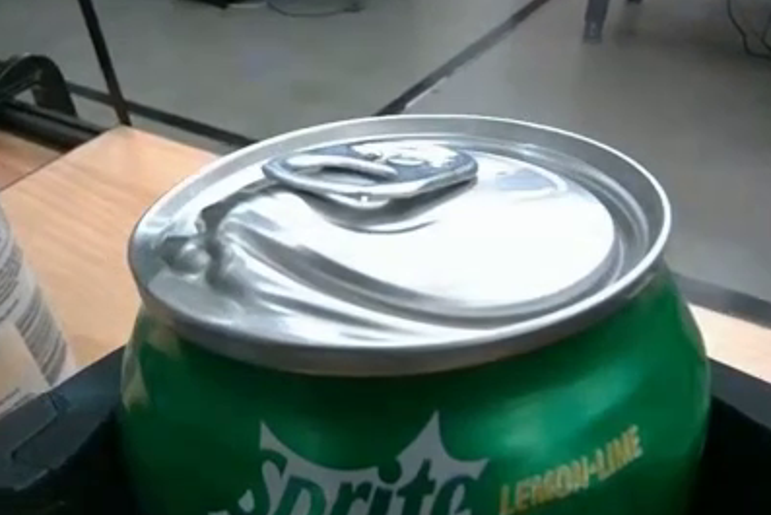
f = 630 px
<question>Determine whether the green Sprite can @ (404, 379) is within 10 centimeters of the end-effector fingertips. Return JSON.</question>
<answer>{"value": true}</answer>
